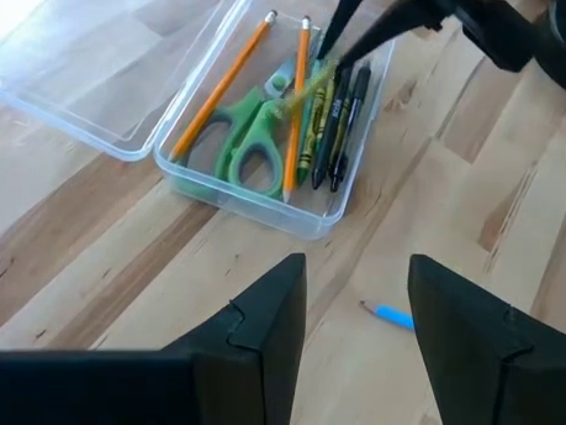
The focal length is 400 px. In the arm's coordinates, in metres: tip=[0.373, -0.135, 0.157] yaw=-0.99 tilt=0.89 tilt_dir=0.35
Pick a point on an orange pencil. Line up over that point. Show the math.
Orange pencil: pixel (185, 141)
Spot straight below the gripper: (276, 359)
Error right in the image ≈ -0.073 m
Error up in the image ≈ 0.131 m
Image right, in the arm's axes = (cos(yaw), sin(yaw)) = (cos(-0.99), sin(-0.99)) = (0.549, -0.836)
Image up, in the arm's axes = (-sin(yaw), cos(yaw)) = (0.836, 0.549)
Move = error right × image right + error up × image up = -0.073 × (0.549, -0.836) + 0.131 × (0.836, 0.549) = (0.069, 0.133) m
Target = tip + move = (0.373, -0.135) + (0.069, 0.133) = (0.442, -0.002) m
Length of the move = √(0.069² + 0.133²) = 0.150 m
Already lined up (within 0.02 m)? 0.150 ≥ 0.02, so no
